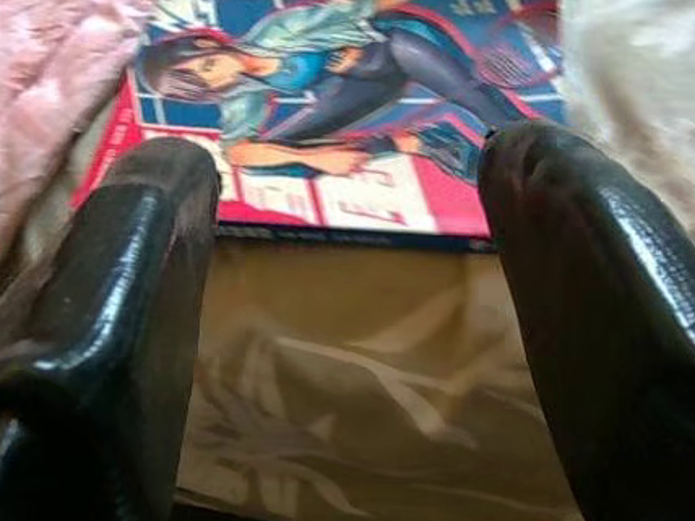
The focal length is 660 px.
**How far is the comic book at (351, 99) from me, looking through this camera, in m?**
Roughly 0.30 m.

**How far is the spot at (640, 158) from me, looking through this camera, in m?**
Roughly 0.28 m.

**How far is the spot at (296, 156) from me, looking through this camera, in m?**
Roughly 0.28 m.

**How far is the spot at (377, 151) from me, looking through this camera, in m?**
Roughly 0.28 m.

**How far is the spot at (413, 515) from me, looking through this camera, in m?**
Roughly 0.36 m.

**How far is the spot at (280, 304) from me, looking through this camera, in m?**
Roughly 0.27 m.

